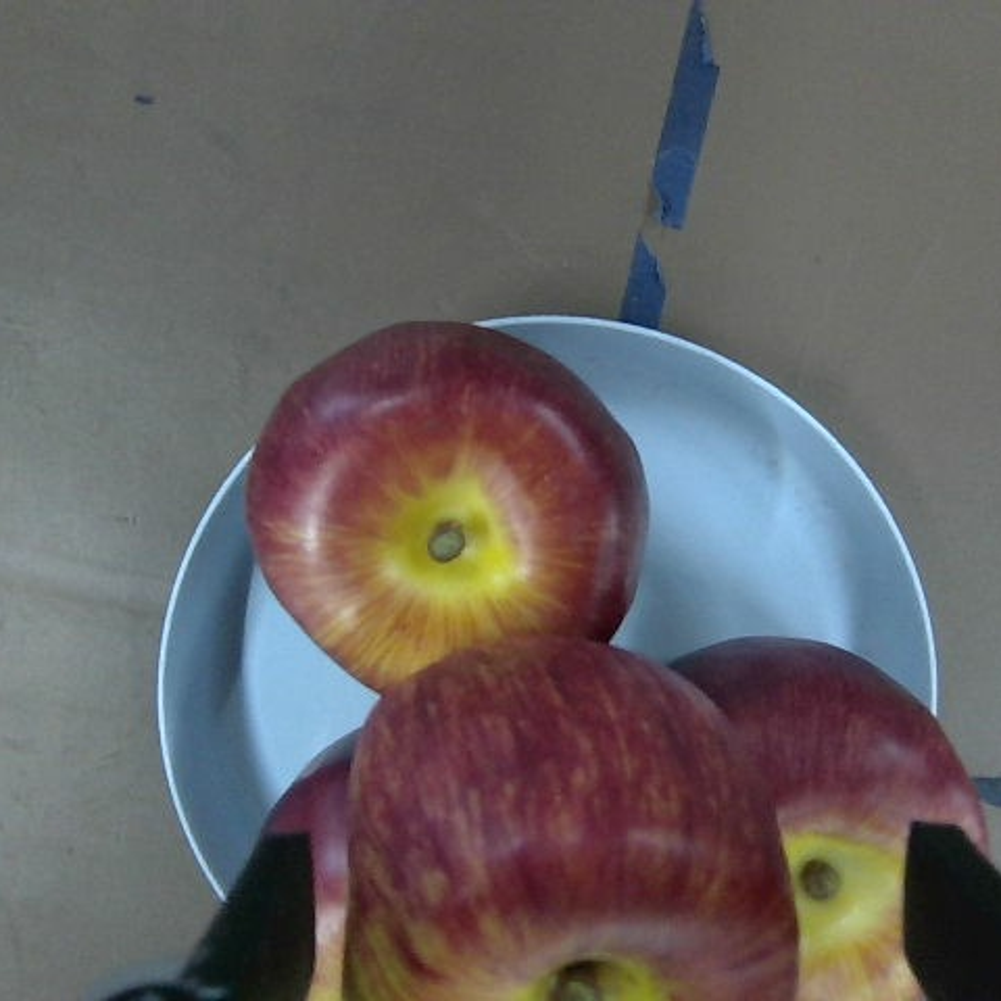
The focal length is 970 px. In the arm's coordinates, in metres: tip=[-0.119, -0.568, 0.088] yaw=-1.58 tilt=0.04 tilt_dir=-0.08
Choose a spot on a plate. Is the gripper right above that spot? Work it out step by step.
Plate: pixel (774, 541)
Spot straight below the gripper: (604, 851)
Error right in the image ~ 0.048 m
Error up in the image ~ 0.042 m
Image right, in the arm's axes = (cos(yaw), sin(yaw)) = (cos(-1.58), sin(-1.58)) = (-0.009, -1.000)
Image up, in the arm's axes = (-sin(yaw), cos(yaw)) = (1.000, -0.009)
Move = error right * image right + error up * image up = 0.048 * (-0.009, -1.000) + 0.042 * (1.000, -0.009) = (0.042, -0.048) m
Goal = tip + move = (-0.119, -0.568) + (0.042, -0.048) = (-0.077, -0.616) m
Distance to move = sqrt(0.042**2 + (-0.048)**2) = 0.064 m
Lined up (within 0.02 m)? 0.064 >= 0.02, so no
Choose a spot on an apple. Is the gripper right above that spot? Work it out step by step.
Apple: pixel (447, 495)
Spot straight below the gripper: (604, 851)
Error right in the image ~ -0.026 m
Error up in the image ~ 0.059 m
Image right, in the arm's axes = (cos(yaw), sin(yaw)) = (cos(-1.58), sin(-1.58)) = (-0.009, -1.000)
Image up, in the arm's axes = (-sin(yaw), cos(yaw)) = (1.000, -0.009)
Move = error right * image right + error up * image up = -0.026 * (-0.009, -1.000) + 0.059 * (1.000, -0.009) = (0.059, 0.025) m
Goal = tip + move = (-0.119, -0.568) + (0.059, 0.025) = (-0.060, -0.543) m
Distance to move = sqrt(0.059**2 + 0.025**2) = 0.064 m
Lined up (within 0.02 m)? 0.064 >= 0.02, so no
